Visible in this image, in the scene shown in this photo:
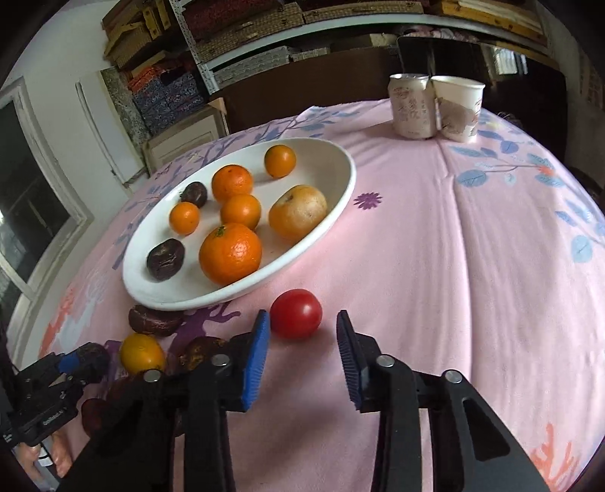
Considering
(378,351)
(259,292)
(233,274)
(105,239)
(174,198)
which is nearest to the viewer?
(378,351)

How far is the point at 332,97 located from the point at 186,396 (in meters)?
1.113

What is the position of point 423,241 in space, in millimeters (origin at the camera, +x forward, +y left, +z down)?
(151, -85, -12)

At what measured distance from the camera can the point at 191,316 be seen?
0.167 meters

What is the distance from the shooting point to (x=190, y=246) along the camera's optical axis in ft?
0.733

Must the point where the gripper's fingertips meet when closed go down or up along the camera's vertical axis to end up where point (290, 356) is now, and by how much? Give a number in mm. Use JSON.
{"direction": "down", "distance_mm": 21}

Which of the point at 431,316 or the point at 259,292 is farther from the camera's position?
the point at 259,292

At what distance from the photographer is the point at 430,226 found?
0.519 ft

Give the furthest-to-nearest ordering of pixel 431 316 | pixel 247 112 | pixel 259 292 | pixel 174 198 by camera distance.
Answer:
1. pixel 247 112
2. pixel 174 198
3. pixel 259 292
4. pixel 431 316

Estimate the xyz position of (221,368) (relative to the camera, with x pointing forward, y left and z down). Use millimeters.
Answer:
(72, 29, 39)

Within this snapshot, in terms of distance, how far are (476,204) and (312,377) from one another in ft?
0.600

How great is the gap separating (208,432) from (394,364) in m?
0.065

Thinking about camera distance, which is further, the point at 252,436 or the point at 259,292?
the point at 259,292

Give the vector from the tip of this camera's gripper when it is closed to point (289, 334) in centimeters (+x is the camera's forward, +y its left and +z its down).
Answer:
(-0.6, 0.9, 0.5)

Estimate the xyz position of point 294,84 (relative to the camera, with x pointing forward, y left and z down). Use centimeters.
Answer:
(84.1, 4.2, -78.2)

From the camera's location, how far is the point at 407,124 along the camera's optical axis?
9.76 inches

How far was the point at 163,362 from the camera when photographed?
5.26 inches

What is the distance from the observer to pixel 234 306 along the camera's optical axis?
16.2cm

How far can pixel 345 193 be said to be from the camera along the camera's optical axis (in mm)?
156

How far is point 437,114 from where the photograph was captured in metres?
0.234

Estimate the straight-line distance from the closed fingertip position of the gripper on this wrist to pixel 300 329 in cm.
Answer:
0.9

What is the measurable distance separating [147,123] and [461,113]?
1688 mm

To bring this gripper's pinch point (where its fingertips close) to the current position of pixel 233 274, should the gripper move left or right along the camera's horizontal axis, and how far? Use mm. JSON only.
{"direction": "left", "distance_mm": 46}

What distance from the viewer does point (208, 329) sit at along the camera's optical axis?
15.4 cm

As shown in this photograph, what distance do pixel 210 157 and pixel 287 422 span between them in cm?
48.6

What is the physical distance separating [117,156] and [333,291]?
1.559 metres
